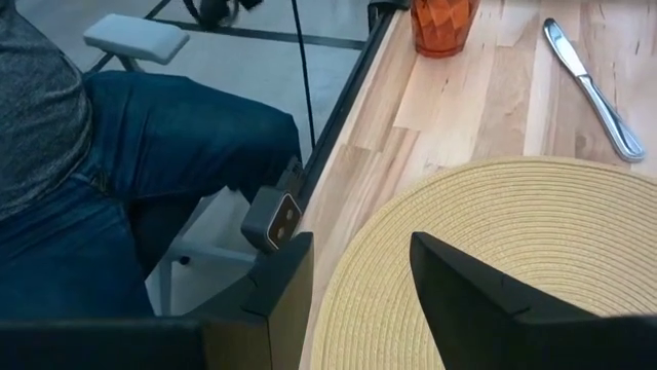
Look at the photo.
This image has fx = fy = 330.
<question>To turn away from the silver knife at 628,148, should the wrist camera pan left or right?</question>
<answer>left</answer>
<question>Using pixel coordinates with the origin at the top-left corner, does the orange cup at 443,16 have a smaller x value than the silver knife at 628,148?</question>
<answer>yes</answer>
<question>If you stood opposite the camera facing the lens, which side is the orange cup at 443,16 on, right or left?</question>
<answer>left</answer>
